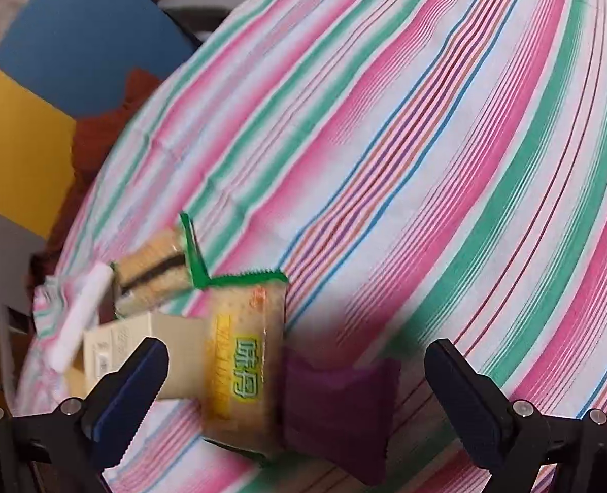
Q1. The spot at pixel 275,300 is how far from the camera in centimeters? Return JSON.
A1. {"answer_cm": 16.2}

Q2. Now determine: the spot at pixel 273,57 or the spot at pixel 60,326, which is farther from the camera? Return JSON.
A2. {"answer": "spot at pixel 60,326"}

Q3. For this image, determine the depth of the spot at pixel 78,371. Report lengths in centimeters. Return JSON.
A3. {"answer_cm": 20.8}

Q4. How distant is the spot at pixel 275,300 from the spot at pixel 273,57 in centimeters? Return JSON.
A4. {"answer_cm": 21.6}

